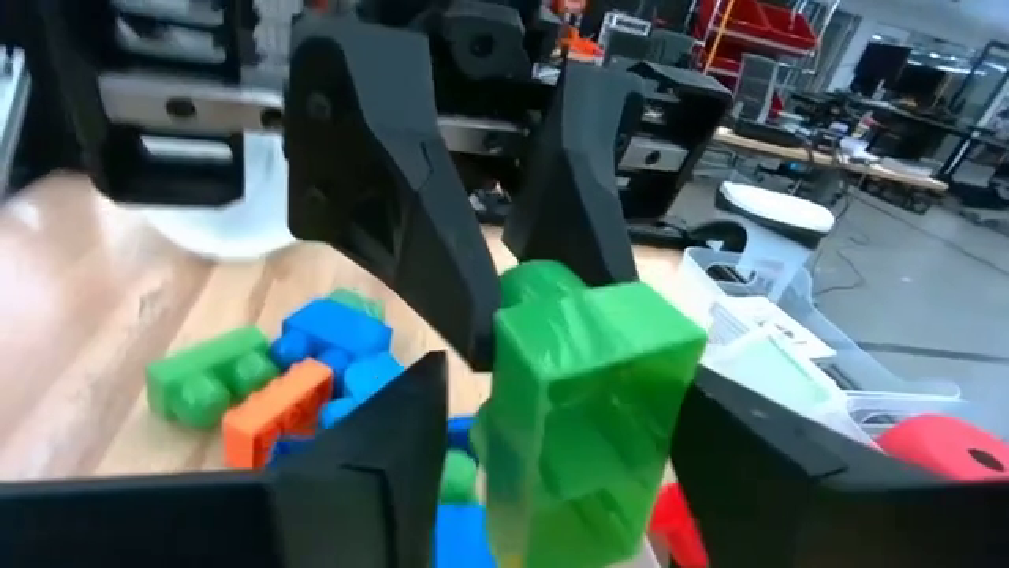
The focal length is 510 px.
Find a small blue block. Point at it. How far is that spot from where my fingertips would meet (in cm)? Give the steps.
Where the fingertips would meet: pixel (558, 372), depth: about 10.9 cm
Small blue block: pixel (338, 325), depth: about 34.6 cm
Forward = object depth - fingertip depth = 34.6 - 10.9 = 23.7 cm
Right of the fingertips: about -12.7 cm
Down from the fingertips: about 0.9 cm
Total distance = sqrt(forward^2 + right^2 + down^2) = sqrt(23.7^2 + (-12.7)^2 + 0.9^2) = 26.9 cm
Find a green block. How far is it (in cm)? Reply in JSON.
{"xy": [208, 376], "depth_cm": 28.8}
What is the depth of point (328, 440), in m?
0.067
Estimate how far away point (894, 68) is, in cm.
422.5
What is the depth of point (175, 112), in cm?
12.8
